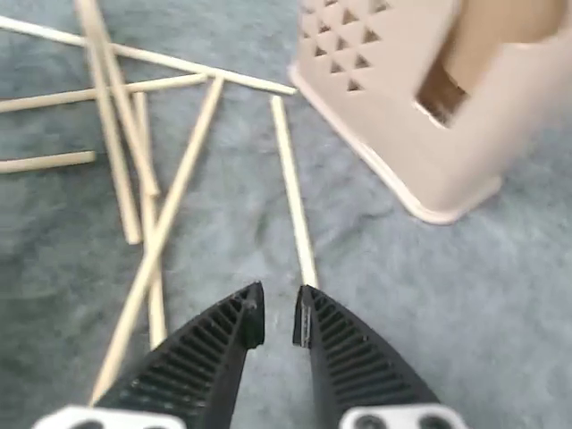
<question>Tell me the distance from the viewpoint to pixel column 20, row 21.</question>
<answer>0.239 meters</answer>
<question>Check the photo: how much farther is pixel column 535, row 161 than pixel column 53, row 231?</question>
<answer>0.064 meters</answer>
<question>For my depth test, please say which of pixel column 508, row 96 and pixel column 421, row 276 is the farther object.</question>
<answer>pixel column 421, row 276</answer>
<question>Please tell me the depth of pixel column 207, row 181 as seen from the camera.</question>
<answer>0.210 meters</answer>
